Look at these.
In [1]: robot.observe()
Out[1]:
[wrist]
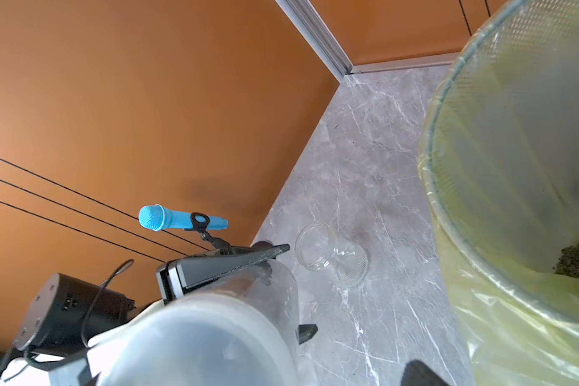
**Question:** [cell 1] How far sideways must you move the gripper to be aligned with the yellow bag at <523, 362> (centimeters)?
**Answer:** 12.6 centimeters to the right

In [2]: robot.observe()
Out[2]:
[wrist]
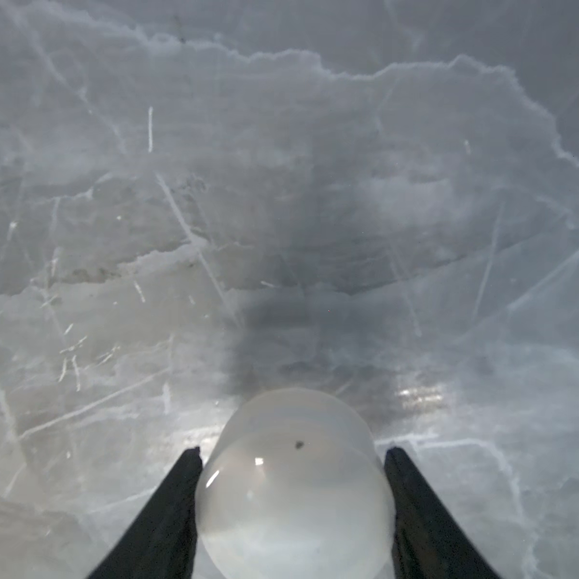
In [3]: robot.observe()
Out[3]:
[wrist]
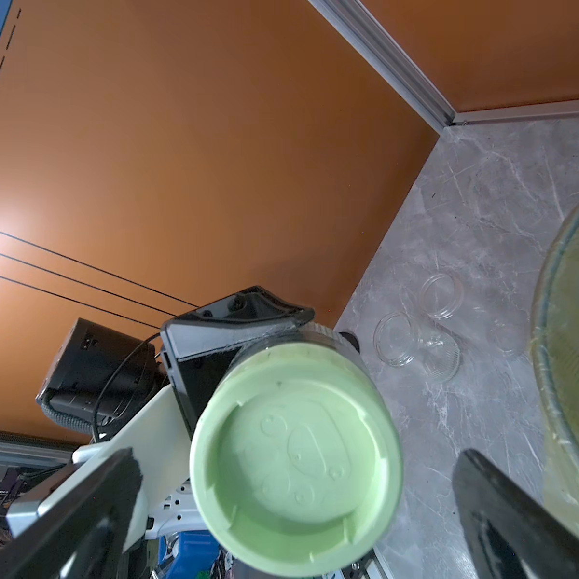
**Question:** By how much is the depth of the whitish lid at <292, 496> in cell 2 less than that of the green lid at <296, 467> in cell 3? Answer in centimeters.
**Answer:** 4.2 centimeters

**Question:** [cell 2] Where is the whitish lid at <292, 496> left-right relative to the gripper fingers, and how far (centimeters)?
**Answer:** 0.1 centimeters to the left

